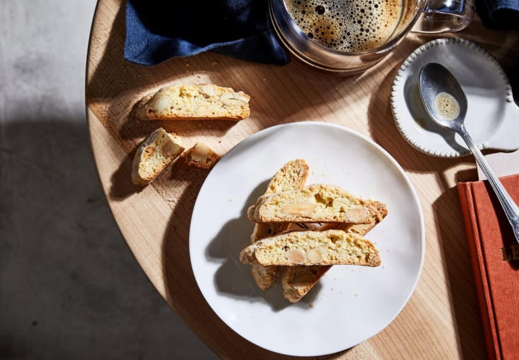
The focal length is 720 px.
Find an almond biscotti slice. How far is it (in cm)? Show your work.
Location: (312, 249)
Edges: (241, 250), (376, 248)
Size in the image = sqrt((376 - 241)**2 + (250 - 248)**2) = 135 px
Real size ~ 9.7 cm
Depth = focal length * real size / size in the image = 720 * 9.7 / 135 = 51.7 cm
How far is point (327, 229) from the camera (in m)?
0.532
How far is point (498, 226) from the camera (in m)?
0.551
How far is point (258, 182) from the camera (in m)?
0.550
